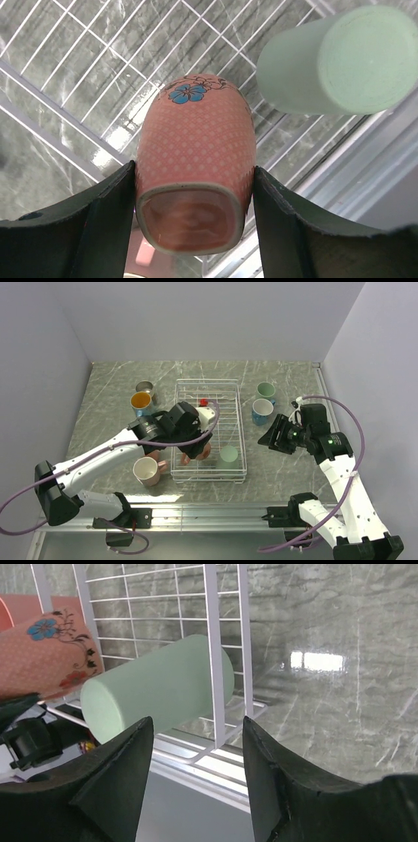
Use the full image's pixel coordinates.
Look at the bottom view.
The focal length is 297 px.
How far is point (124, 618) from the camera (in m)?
0.44
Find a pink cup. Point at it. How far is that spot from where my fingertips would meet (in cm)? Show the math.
Where the fingertips would meet: at (195, 724), depth: about 14.9 cm
Pink cup: at (35, 658), depth: about 26.1 cm
Ahead = object depth - fingertip depth = 26.1 - 14.9 = 11.2 cm
Right of the fingertips: about -14.7 cm
Down from the fingertips: about -4.4 cm
Total distance = sqrt(ahead^2 + right^2 + down^2) = sqrt(11.2^2 + (-14.7)^2 + (-4.4)^2) = 19.0 cm
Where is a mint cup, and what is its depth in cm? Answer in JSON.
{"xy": [156, 689], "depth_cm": 24.0}
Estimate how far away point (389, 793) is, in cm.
3.3
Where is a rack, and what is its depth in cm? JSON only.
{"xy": [209, 622], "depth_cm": 22.7}
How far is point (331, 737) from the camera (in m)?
0.31
